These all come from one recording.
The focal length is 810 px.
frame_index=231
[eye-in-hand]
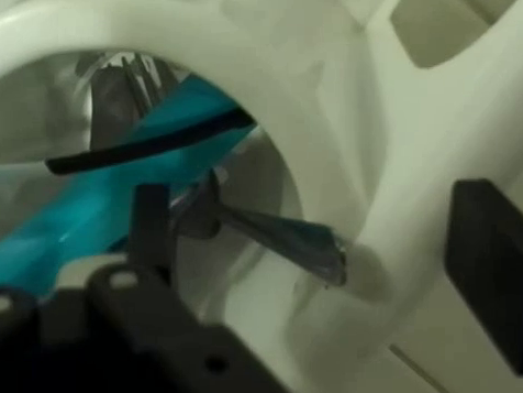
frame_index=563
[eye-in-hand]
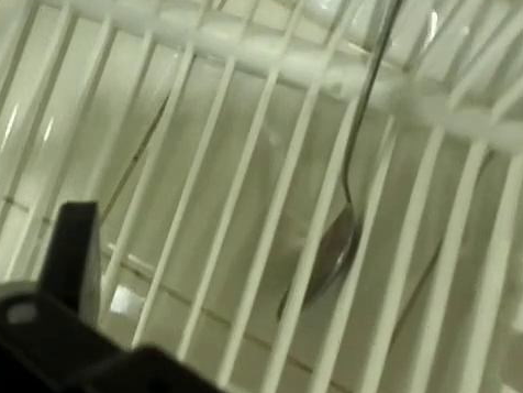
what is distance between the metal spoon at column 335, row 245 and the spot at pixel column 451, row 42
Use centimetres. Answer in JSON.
{"result_cm": 8.1}
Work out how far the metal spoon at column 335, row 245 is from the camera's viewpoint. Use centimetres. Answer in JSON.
{"result_cm": 28.9}
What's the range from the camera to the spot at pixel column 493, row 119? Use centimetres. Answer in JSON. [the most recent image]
{"result_cm": 28.5}
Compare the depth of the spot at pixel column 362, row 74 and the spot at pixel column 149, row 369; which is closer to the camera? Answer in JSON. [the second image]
{"result": "spot at pixel column 149, row 369"}
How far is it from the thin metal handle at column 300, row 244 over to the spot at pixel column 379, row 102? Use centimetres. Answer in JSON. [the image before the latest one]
{"result_cm": 5.0}
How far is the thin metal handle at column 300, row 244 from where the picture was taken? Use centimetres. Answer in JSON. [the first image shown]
{"result_cm": 18.7}
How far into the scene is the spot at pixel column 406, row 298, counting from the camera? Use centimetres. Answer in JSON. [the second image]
{"result_cm": 29.2}
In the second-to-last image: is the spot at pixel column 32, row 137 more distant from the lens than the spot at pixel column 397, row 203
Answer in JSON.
{"result": true}
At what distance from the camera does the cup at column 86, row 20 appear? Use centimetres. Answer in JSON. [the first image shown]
{"result_cm": 17.2}
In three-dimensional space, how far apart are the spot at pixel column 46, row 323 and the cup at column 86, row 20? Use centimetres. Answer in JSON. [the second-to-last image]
{"result_cm": 7.8}
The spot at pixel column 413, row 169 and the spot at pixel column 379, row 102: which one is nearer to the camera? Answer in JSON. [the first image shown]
{"result": "spot at pixel column 413, row 169"}
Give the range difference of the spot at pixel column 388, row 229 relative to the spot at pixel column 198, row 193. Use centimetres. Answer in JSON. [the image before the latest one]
{"result_cm": -4.2}
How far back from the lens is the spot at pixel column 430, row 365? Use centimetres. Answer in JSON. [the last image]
{"result_cm": 28.9}
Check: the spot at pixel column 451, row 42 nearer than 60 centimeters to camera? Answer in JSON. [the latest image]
{"result": true}
